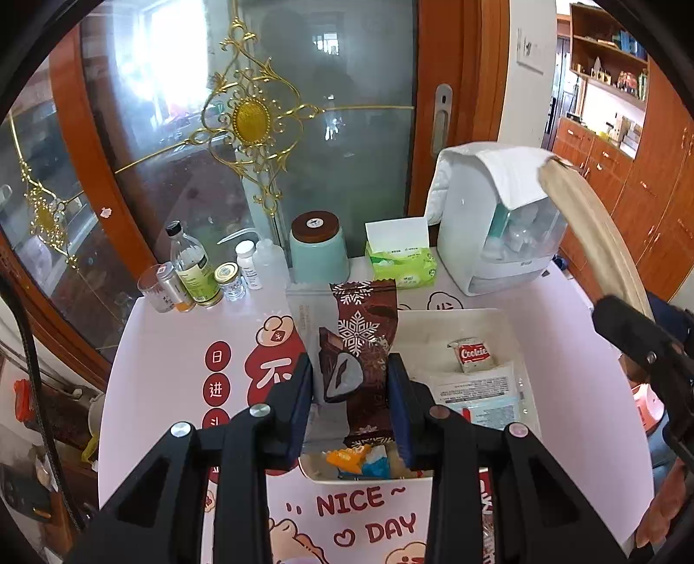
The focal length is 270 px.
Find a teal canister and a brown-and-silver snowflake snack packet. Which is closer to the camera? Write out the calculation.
Teal canister: pixel (316, 239), depth: about 43.3 cm
Brown-and-silver snowflake snack packet: pixel (345, 324), depth: about 10.6 cm
Comparison: 10.6 < 43.3
Closer: brown-and-silver snowflake snack packet
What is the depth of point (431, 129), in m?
0.408
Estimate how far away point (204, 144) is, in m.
0.357
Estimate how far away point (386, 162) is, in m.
0.468
